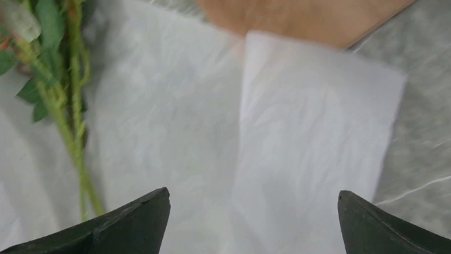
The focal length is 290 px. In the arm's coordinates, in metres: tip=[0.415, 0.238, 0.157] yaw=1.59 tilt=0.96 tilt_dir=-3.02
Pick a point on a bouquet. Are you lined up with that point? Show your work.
Bouquet: at (28, 33)
Spot straight below the gripper: (279, 190)
Error right in the picture ≈ -0.252 m
Error up in the picture ≈ 0.162 m
Picture right, in the arm's axes = (cos(yaw), sin(yaw)) = (cos(1.59), sin(1.59)) = (-0.019, 1.000)
Picture up, in the arm's axes = (-sin(yaw), cos(yaw)) = (-1.000, -0.019)
Move = error right × picture right + error up × picture up = -0.252 × (-0.019, 1.000) + 0.162 × (-1.000, -0.019) = (-0.157, -0.255) m
New position = tip + move = (0.415, 0.238) + (-0.157, -0.255) = (0.258, -0.017) m
Distance to move = √((-0.157)² + (-0.255)²) = 0.299 m
Lined up (within 0.02 m)? 0.299 ≥ 0.02, so no
